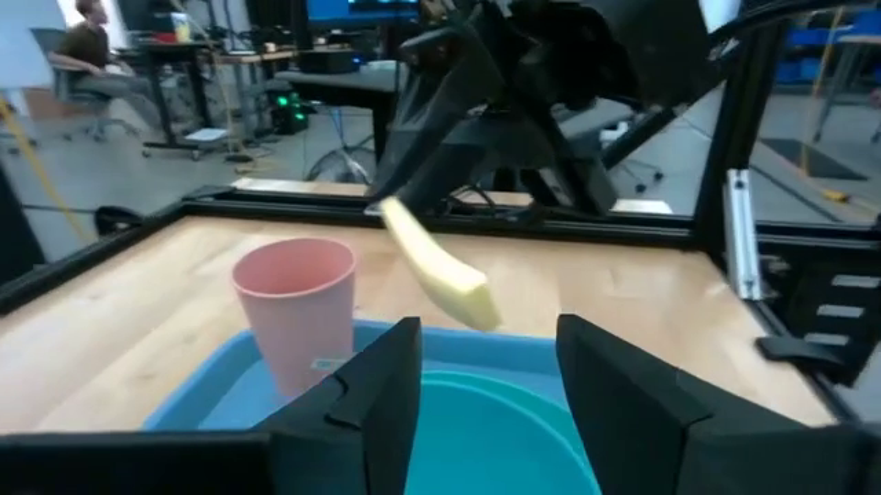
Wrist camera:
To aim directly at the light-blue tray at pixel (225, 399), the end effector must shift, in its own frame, down.
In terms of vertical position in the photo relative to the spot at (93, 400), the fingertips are further up.
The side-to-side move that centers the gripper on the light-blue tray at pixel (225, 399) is 17.7 centimeters left.
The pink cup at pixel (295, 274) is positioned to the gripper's left.
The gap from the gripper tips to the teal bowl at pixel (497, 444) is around 13.2 centimeters.
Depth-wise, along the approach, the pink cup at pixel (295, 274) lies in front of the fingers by 21.6 centimeters.
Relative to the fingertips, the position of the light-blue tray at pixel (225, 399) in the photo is lower.
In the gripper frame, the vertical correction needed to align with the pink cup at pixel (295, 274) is 7.6 centimeters down.
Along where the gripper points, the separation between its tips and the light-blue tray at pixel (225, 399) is 18.1 centimeters.
